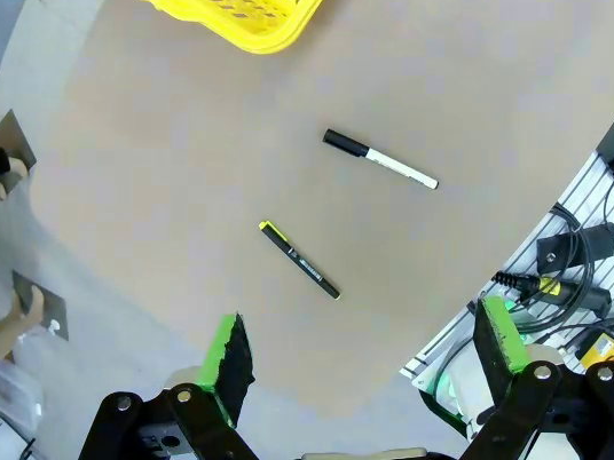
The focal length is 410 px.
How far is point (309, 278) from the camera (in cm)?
51.1
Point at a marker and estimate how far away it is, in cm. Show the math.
Position in the image: (332, 139)
Edges: (326, 135), (436, 185)
Size in pixels = √((436 - 326)² + (185 - 135)²) = 121 px
Physical size ≈ 13.5 cm
Distance from the camera = focal length × physical size / size in pixels = 410 × 13.5 / 121 = 45.7 cm
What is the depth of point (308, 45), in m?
0.424
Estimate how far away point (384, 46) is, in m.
0.419
